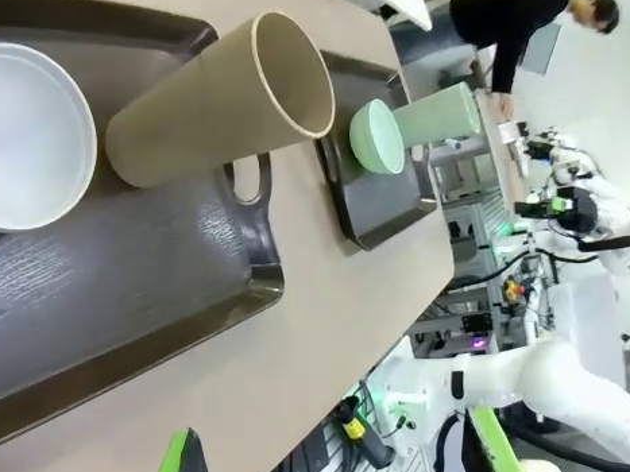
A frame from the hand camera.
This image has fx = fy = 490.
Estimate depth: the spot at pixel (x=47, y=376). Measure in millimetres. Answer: 286
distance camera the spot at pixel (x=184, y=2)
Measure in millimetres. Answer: 521
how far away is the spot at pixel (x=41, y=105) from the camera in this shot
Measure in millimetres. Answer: 283
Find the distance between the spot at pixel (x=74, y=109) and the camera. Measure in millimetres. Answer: 304
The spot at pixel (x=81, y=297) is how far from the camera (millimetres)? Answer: 333
